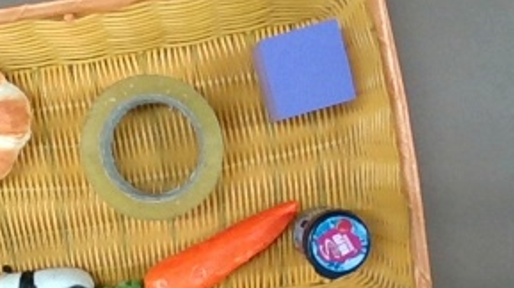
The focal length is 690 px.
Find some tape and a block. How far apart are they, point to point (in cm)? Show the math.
Tape: at (143, 89), depth ≈ 52.3 cm
Block: at (299, 63), depth ≈ 50.8 cm
Offset across the image ≈ 11.8 cm
Depth offset = 52.3 − 50.8 = 1.5 cm
Total distance = √(offset across the image² + depth offset²) = √(11.8² + 1.5²) = 11.9 cm
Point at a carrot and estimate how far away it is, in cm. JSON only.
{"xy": [192, 271], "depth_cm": 55.5}
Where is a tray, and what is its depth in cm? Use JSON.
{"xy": [192, 31], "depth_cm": 55.2}
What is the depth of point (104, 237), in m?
0.586
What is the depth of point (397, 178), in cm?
52.8
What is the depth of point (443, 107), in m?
0.578
